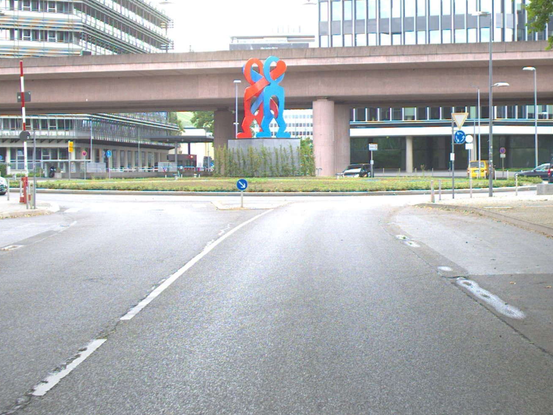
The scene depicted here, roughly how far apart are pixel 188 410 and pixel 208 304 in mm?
6959

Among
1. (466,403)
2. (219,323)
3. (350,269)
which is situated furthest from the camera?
(350,269)

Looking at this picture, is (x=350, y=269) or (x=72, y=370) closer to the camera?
(x=72, y=370)

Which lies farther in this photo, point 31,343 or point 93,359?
point 31,343

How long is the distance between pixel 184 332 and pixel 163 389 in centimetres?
333

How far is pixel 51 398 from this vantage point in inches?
371

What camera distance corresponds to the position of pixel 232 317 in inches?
577

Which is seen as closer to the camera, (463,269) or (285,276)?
(285,276)

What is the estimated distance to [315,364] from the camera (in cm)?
1129

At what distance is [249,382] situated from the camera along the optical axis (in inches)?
401

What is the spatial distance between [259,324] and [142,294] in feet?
10.9

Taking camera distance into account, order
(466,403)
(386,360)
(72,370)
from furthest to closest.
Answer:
(386,360)
(72,370)
(466,403)

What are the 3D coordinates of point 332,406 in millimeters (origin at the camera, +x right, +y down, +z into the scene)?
(357, 1264, 9233)

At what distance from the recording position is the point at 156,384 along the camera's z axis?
33.1ft

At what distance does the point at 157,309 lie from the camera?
15466 millimetres

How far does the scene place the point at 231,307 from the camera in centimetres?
1565

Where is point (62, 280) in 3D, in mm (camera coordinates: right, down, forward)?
(-2906, 993, 19789)

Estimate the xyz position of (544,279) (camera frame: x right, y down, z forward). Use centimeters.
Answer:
(375, 101, 2011)

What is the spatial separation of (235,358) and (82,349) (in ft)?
4.42

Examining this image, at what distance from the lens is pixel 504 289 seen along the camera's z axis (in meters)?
18.9

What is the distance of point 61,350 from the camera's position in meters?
12.0

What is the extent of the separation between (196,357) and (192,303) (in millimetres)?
4619

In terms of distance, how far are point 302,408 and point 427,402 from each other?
89 cm
